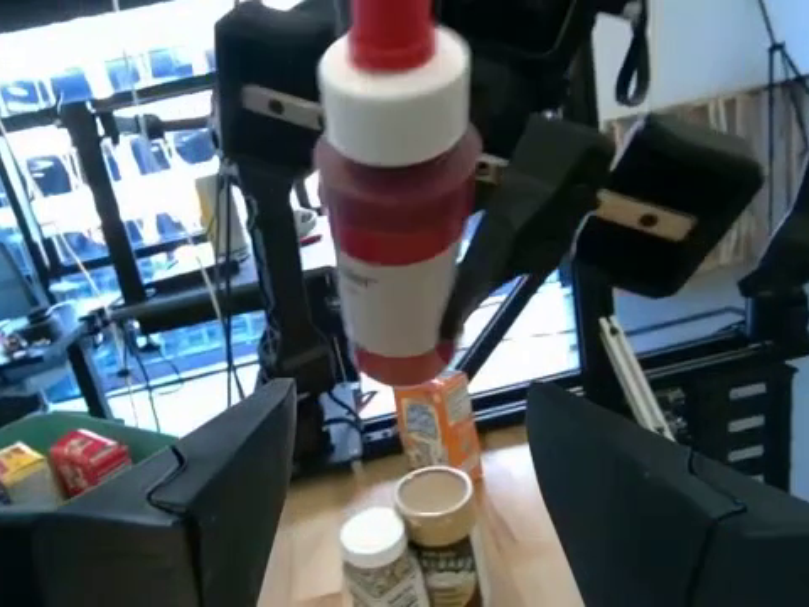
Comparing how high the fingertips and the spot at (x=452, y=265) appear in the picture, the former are lower.
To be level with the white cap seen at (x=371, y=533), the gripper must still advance 20.1 cm.
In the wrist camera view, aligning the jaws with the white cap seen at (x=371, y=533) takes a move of 0.2 cm left and 21.6 cm down.
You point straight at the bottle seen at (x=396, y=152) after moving 0.3 cm left and 4.8 cm up.
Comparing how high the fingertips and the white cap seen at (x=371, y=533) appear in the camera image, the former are higher.
